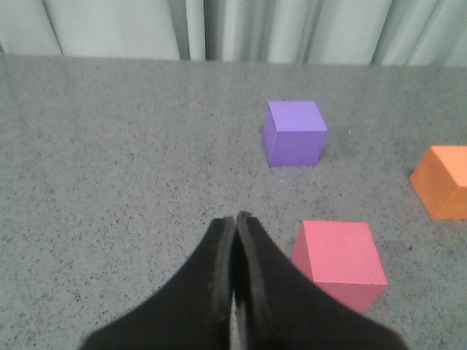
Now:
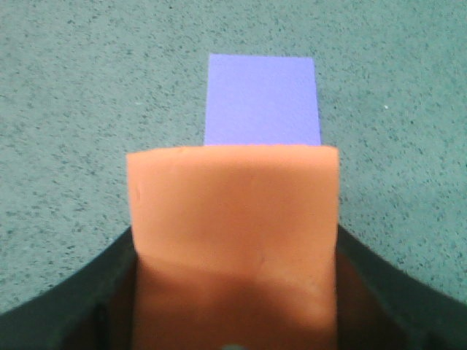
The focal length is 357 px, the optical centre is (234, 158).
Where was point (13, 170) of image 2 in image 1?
[168, 164]
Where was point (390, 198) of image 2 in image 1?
[362, 166]
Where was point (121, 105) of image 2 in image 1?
[215, 135]
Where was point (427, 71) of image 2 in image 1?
[367, 115]
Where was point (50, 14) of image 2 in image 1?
[165, 99]
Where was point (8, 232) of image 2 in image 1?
[174, 189]
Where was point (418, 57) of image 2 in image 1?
[361, 110]
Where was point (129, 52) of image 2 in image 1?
[212, 113]
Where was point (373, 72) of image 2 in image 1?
[340, 117]
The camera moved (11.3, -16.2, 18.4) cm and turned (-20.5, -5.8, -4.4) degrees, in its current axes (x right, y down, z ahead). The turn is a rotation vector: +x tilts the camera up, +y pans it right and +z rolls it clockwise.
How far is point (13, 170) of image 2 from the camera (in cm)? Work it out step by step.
Match in image 1: (168, 164)
Lens distortion: small
Corrected for the turn = (168, 164) rotated by (20.5, 5.8, 4.4) degrees = (207, 28)
Disparity in x = 207 - 13 = 194 px
Pixels from centre = 207 - 234 = -27 px
Depth = (focal length * move right - pixels from centre * move ahead) / disparity = (357 * 11.3 - (-27) * 18.4) / 194 = (4034.1 - (-496.8)) / 194 = 4530.9 / 194 = 23.4 cm
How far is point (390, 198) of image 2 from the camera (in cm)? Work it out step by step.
Match in image 1: (362, 166)
Lens distortion: small
Corrected for the turn = (362, 166) rotated by (20.5, 5.8, 4.4) degrees = (417, 44)
Disparity in y = 44 - 198 = -154 px
Pixels from centre = 44 - 158 = -114 px
Depth = (focal length * move down - pixels from centre * move ahead) / disparity = (357 * (-16.2) - (-114) * 18.4) / (-154) = (-5783.4 - (-2097.6)) / (-154) = -3685.8 / (-154) = 23.9 cm
